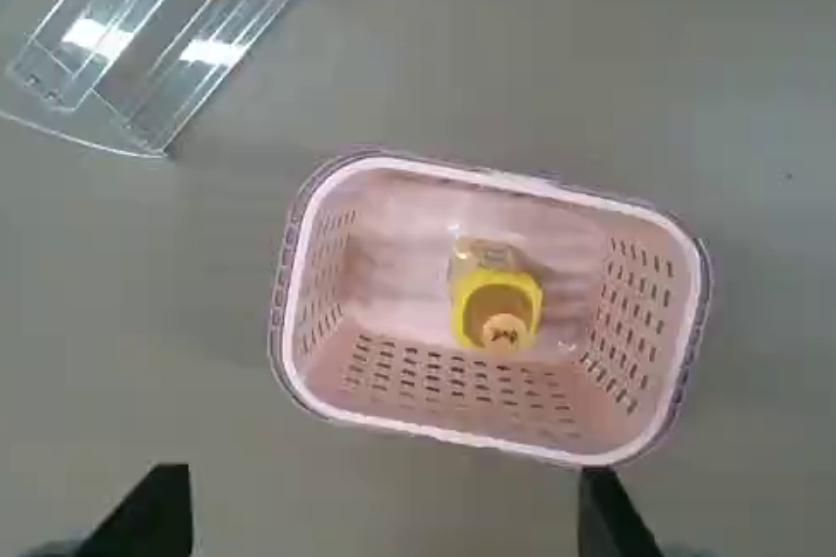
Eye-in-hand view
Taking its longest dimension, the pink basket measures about 12 in.
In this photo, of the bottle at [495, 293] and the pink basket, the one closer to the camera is the bottle.
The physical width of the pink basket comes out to 7 in.
